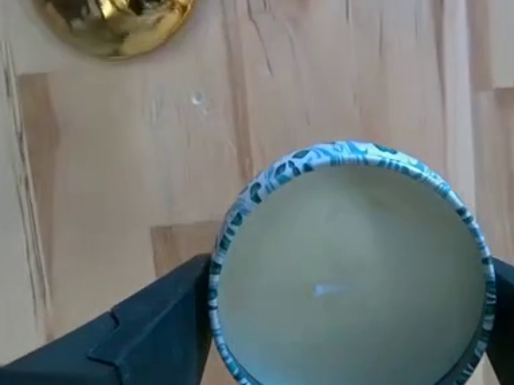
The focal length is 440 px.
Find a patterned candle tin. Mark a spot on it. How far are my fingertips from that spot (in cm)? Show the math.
Where the fingertips would meet: pixel (352, 271), depth ≈ 10.9 cm
Patterned candle tin: pixel (350, 286), depth ≈ 9.4 cm
Forward = object depth − fingertip depth = 9.4 − 10.9 = -1.5 cm
Right of the fingertips ≈ -0.2 cm
Down from the fingertips ≈ 0.1 cm
Straight-line distance = √(forward² + right² + down²) = √((-1.5)² + (-0.2)² + 0.1²) = 1.5 cm
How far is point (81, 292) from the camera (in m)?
0.179
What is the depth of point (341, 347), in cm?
9.7
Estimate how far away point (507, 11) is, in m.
0.171
